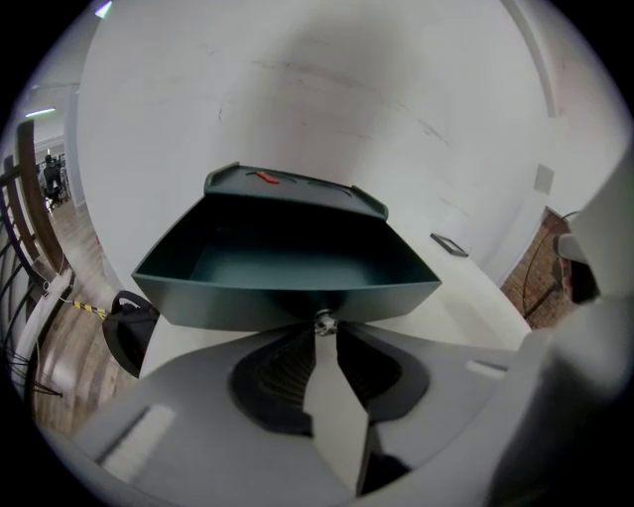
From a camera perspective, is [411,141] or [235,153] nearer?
[235,153]

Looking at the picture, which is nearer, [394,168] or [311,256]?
[311,256]

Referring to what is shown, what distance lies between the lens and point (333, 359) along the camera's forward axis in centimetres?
10.4

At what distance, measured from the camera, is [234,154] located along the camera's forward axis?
9.44 inches

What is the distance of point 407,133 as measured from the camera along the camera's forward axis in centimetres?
25.8

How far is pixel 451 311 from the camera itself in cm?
18.1

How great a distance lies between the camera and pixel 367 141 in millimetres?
266

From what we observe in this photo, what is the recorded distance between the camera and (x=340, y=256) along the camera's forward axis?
205 mm

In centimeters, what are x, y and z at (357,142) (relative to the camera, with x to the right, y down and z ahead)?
(8.5, -23.4, 26.5)

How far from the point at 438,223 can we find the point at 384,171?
12.38 inches

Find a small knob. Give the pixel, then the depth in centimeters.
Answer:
(324, 321), 10.1 centimeters

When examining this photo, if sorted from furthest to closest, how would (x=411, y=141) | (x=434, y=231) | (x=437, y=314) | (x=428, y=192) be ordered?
(x=434, y=231)
(x=428, y=192)
(x=411, y=141)
(x=437, y=314)

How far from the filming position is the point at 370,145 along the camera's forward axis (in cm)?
27.1

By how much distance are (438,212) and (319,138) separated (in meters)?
0.443

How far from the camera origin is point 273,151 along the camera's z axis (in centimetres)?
25.3

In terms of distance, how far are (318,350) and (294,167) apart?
0.310 meters

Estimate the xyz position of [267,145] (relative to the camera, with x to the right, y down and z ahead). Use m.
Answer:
(-0.096, -0.209, 0.244)

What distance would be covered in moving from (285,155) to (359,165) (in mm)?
161
